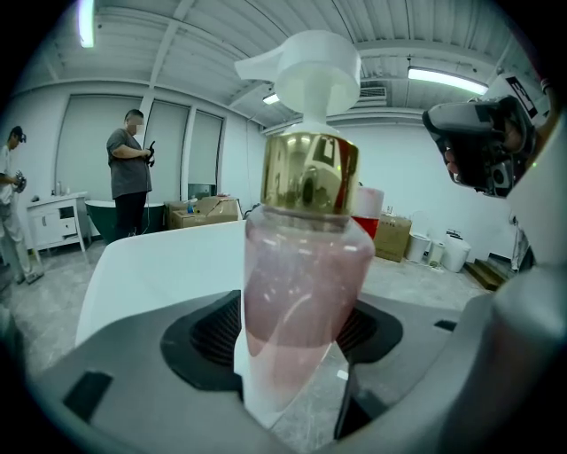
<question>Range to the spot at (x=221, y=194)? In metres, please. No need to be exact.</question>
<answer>1.9 m</answer>
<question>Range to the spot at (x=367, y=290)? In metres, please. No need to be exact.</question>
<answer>1.2 m</answer>
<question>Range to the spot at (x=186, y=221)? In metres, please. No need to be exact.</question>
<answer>1.3 m</answer>
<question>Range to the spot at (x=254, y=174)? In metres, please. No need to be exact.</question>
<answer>3.7 m</answer>
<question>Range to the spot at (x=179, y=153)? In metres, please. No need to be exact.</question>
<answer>2.2 m</answer>
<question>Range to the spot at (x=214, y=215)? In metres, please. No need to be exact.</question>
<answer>1.6 m</answer>
